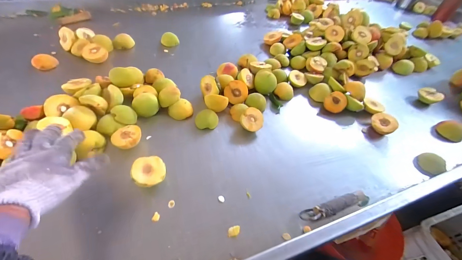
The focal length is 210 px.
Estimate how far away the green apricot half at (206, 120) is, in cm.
54.0
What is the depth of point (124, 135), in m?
0.462
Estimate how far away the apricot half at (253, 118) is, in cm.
53.4
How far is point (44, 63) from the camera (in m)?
0.611
